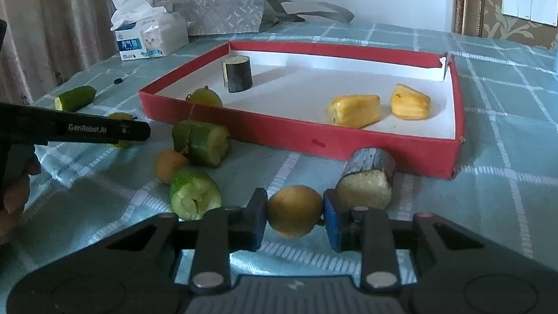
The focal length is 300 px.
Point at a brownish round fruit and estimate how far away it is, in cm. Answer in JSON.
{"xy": [295, 208], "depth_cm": 12.3}
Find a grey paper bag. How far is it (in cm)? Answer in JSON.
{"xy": [214, 6], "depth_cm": 59.1}
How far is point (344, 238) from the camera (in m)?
0.09
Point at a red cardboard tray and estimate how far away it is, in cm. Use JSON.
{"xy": [295, 78], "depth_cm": 37.1}
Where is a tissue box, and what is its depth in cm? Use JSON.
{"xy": [157, 35], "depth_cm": 51.0}
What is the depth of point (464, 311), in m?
0.04
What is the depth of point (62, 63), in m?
0.87
